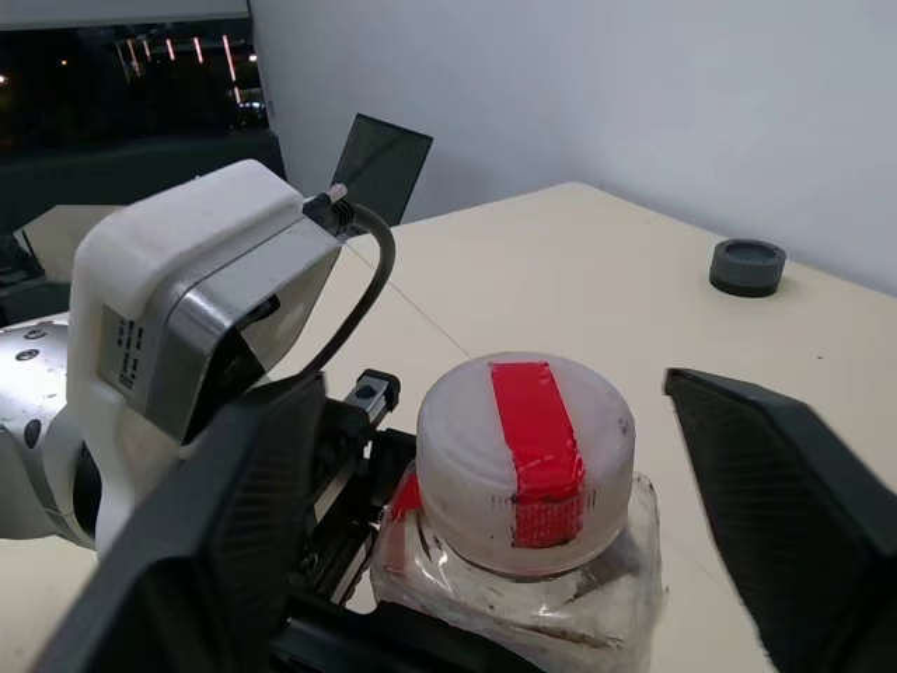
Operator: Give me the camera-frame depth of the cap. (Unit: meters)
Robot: 0.075
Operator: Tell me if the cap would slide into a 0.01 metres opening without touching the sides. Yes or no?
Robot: no
